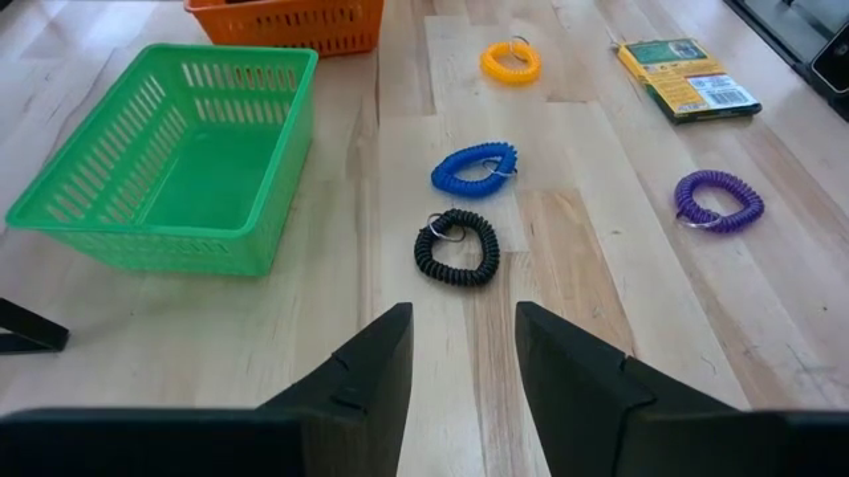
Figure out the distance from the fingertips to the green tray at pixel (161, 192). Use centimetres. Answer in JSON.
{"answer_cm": 24.7}
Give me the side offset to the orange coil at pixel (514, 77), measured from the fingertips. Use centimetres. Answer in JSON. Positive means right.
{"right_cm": 5.9}
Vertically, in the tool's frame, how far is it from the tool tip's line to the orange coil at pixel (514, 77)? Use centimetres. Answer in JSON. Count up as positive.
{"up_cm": 6.3}
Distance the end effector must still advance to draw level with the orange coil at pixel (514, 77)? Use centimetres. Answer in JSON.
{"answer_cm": 27.9}
